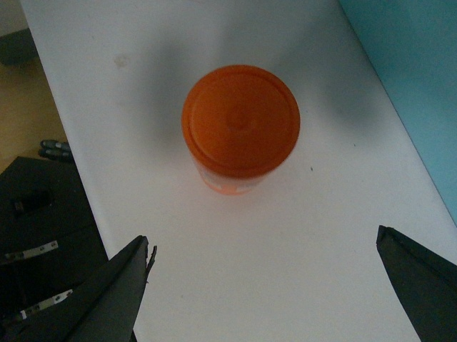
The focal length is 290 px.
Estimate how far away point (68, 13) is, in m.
0.209
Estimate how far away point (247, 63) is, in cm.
20.7
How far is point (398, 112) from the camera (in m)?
0.192
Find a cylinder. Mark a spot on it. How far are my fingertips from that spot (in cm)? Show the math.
Where the fingertips would meet: pixel (251, 238), depth ~ 10.0 cm
Cylinder: pixel (240, 128), depth ~ 11.0 cm
Forward = object depth - fingertip depth = 11.0 - 10.0 = 1.0 cm
Right of the fingertips ~ -0.3 cm
Down from the fingertips ~ -4.0 cm
Distance = sqrt(forward**2 + right**2 + down**2) = sqrt(1.0**2 + (-0.3)**2 + (-4.0)**2) = 4.1 cm
